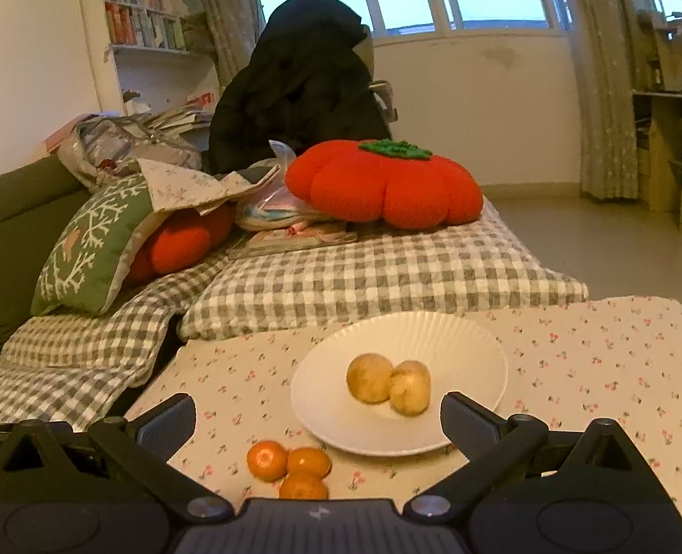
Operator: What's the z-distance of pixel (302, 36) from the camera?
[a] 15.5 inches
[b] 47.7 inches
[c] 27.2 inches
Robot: b
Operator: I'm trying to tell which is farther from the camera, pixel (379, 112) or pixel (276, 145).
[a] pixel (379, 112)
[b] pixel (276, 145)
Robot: a
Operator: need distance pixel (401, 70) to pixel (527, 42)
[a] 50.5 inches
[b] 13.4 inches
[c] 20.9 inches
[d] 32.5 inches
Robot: d
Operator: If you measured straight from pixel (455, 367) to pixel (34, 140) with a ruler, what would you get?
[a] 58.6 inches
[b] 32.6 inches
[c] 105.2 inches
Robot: a
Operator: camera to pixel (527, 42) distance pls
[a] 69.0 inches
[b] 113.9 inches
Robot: a
